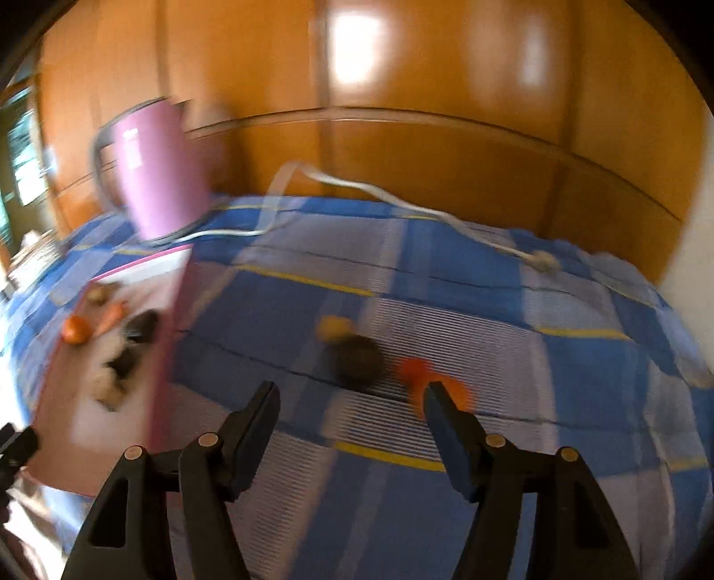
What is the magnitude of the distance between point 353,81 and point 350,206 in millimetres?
208

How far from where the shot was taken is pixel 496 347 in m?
0.226

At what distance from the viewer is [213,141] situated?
16.57 inches

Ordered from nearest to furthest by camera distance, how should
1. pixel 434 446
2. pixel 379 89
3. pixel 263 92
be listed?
pixel 434 446
pixel 379 89
pixel 263 92

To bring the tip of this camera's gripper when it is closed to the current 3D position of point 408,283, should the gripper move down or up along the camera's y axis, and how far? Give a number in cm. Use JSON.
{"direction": "up", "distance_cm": 6.5}

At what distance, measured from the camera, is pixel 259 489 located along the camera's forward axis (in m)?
0.141

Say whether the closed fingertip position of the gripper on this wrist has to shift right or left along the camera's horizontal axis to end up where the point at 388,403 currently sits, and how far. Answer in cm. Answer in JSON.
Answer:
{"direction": "right", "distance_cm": 2.6}

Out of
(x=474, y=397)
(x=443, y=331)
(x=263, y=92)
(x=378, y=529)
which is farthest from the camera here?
(x=263, y=92)

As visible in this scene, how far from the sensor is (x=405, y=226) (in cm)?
35.3

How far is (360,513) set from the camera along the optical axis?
0.436 ft

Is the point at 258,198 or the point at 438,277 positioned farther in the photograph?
the point at 258,198

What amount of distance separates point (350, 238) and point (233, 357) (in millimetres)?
214

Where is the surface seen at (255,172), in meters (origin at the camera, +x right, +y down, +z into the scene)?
(-0.183, -0.265, 0.454)

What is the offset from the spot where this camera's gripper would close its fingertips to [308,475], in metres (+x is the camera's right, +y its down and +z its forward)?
(-0.028, 0.069, 0.022)

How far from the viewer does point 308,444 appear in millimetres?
168

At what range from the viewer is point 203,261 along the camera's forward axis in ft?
1.032

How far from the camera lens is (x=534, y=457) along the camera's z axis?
6.1cm

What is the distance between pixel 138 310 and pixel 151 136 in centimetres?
25.5

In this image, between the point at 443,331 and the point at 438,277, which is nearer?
the point at 443,331

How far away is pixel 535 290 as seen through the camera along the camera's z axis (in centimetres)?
25.1

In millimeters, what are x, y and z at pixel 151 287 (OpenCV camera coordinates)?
(-252, -29, 278)

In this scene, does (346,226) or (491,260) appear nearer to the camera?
(491,260)

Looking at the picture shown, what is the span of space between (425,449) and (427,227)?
10.79 inches

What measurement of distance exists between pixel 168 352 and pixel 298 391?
0.121 metres

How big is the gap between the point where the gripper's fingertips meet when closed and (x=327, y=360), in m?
0.092

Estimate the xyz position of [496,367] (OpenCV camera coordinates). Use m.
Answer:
(0.126, 0.049, 0.210)

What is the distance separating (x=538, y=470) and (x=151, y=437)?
0.207 meters
